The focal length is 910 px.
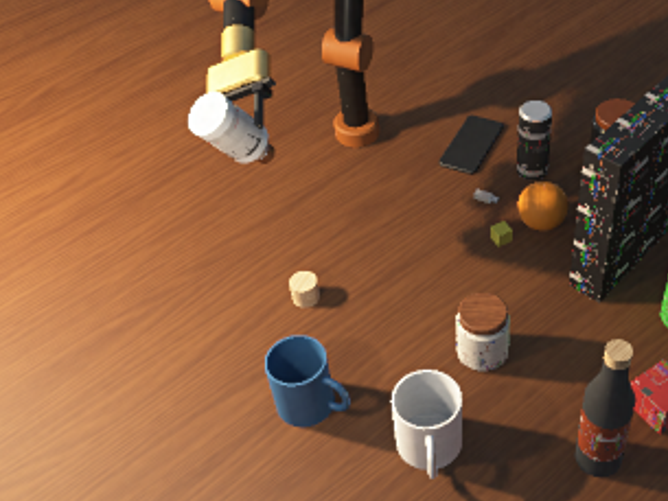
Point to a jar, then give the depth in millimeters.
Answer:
(482,331), 1199 millimeters

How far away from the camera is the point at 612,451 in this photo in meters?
1.09

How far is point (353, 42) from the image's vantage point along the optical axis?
1.48 m

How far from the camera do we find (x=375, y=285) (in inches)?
54.99

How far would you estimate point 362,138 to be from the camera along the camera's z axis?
1602mm

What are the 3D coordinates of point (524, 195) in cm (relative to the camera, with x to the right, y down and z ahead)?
(29.8, -8.6, 140.6)

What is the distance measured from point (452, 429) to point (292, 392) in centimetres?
21.1

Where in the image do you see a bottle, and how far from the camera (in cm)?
(231,130), 121.2 cm

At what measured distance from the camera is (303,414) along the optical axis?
3.995 feet

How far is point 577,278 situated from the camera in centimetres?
132.7

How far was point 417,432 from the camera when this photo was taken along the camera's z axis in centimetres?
111.0

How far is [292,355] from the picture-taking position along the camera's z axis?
1.25 metres

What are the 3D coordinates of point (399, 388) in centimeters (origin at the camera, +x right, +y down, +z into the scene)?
(8.4, 17.5, 115.6)
